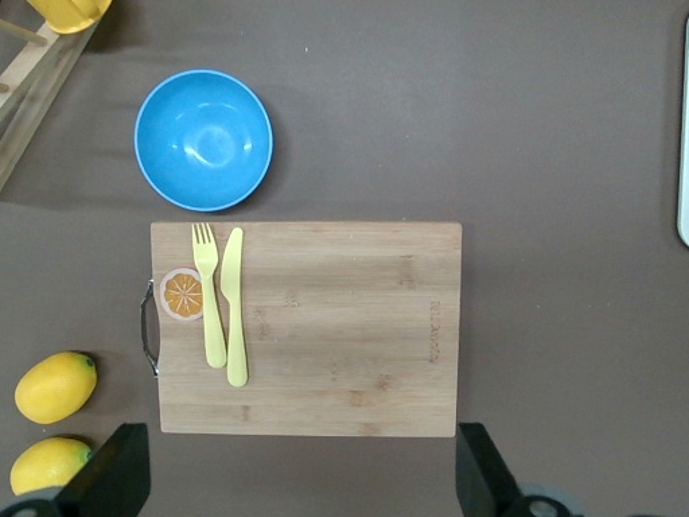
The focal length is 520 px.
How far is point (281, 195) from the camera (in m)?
0.553
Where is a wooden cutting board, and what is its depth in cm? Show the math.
Location: (307, 327)
Edges: (141, 326), (457, 330)
Apparent span = √((457 − 141)² + (330 − 326)²) = 316 px
Physical span ≈ 34.4 cm
Distance from the camera = focal length × physical span / apparent span = 520 × 34.4 / 316 = 56.6 cm
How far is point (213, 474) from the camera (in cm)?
59.5
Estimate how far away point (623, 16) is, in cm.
52.1
